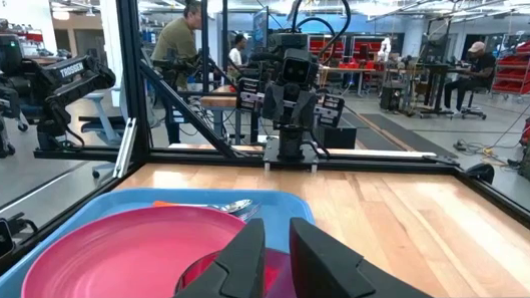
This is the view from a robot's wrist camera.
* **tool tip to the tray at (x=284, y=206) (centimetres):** 44.9
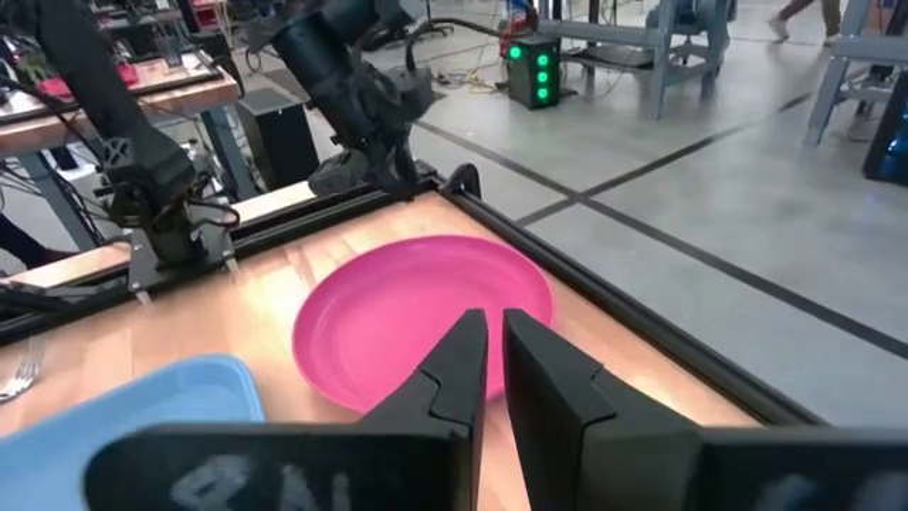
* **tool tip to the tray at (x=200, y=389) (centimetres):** 42.0
